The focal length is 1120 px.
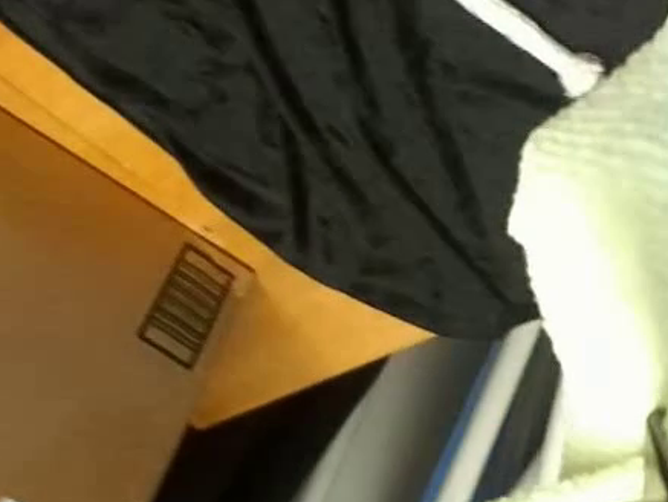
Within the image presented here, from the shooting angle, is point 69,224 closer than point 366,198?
No

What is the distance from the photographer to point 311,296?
74.3 cm

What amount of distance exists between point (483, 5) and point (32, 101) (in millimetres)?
302

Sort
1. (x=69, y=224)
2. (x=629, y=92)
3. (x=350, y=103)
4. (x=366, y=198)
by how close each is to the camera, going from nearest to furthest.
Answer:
1. (x=629, y=92)
2. (x=350, y=103)
3. (x=366, y=198)
4. (x=69, y=224)

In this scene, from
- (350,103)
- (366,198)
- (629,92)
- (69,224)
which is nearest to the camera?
(629,92)

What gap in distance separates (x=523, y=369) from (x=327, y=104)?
0.691 m

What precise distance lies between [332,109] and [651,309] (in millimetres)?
463

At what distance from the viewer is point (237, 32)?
586 millimetres

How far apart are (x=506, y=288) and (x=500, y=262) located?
25 mm

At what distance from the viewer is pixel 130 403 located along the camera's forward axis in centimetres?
66.3

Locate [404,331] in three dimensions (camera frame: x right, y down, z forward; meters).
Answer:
(0.047, 0.053, 0.741)

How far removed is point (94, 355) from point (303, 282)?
0.141 metres

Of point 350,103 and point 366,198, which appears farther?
point 366,198

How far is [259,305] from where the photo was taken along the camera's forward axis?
2.534 feet

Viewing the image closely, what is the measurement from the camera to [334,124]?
23.97 inches

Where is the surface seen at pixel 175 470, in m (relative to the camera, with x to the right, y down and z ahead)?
(-0.141, 0.199, 1.035)

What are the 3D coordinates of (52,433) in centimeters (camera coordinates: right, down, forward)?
(-14.9, 10.0, 63.2)

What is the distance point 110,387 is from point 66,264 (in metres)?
0.077

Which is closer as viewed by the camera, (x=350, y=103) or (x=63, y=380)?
(x=350, y=103)

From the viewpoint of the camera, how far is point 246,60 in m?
0.598

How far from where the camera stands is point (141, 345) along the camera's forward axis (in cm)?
68.3

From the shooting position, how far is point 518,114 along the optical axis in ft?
1.829

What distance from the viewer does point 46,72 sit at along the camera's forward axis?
26.39 inches
